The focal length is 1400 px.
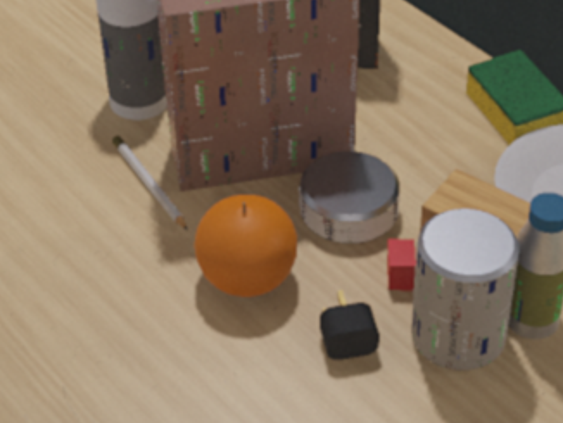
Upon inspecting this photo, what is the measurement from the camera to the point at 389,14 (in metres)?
1.41

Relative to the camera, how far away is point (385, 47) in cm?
137.0

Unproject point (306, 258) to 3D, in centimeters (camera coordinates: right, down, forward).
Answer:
(2.1, 3.9, 117.8)

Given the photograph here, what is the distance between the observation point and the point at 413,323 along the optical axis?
109.8 centimetres

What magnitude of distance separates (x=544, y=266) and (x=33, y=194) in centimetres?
45.8

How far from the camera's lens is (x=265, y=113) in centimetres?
118.8

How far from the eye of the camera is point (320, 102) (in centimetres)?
119.3

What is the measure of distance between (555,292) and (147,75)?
0.42 meters

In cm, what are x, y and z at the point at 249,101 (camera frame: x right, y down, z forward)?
(-2.7, -9.3, 117.5)

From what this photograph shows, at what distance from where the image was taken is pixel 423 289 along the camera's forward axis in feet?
3.44

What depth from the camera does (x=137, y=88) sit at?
50.20 inches

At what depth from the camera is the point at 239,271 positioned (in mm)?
1101

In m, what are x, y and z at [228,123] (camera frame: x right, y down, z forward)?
(-0.045, -0.075, 1.188)

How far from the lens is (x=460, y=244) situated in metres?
1.04
